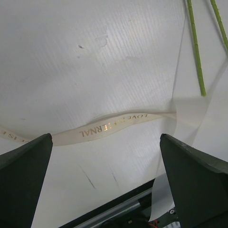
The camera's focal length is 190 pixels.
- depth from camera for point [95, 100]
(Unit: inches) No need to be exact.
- About 11in
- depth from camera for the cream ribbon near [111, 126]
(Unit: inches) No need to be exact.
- About 12in
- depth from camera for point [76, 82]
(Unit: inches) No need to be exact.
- About 10in
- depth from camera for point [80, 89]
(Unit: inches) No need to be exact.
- About 10in
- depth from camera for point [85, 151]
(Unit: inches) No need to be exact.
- About 12in
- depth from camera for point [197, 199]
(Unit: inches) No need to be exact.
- About 3in
